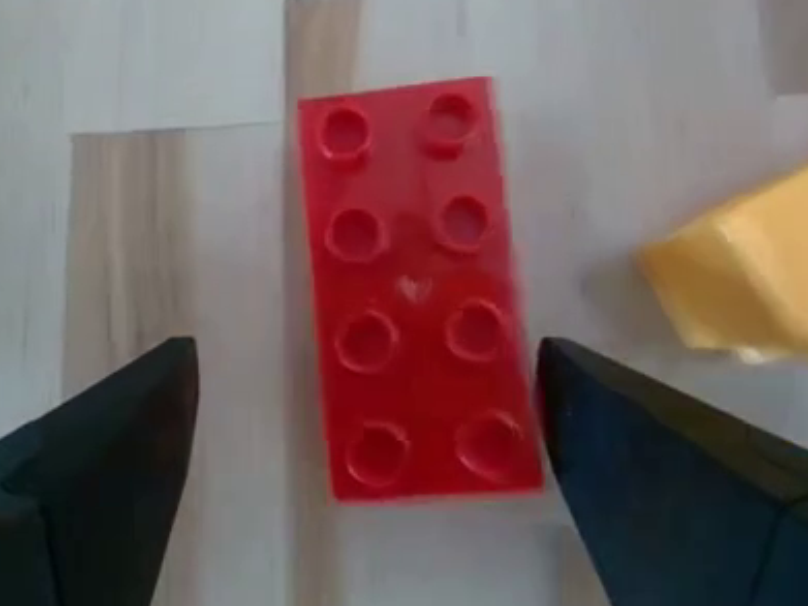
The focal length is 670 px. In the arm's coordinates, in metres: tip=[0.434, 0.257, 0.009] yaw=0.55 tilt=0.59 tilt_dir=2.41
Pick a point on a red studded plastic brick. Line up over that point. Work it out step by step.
Red studded plastic brick: at (418, 325)
Spot straight below the gripper: (372, 367)
Error right in the image: about 0.008 m
Error up in the image: about 0.006 m
Image right, in the arm's axes = (cos(yaw), sin(yaw)) = (cos(0.55), sin(0.55)) = (0.853, 0.523)
Image up, in the arm's axes = (-sin(yaw), cos(yaw)) = (-0.523, 0.853)
Move = error right * image right + error up * image up = 0.008 * (0.853, 0.523) + 0.006 * (-0.523, 0.853) = (0.004, 0.009) m
New position = tip + move = (0.434, 0.257) + (0.004, 0.009) = (0.438, 0.266) m
Distance to move = sqrt(0.004^2 + 0.009^2) = 0.010 m
Lined up before the move (within 0.02 m)? 0.010 < 0.02, so yes
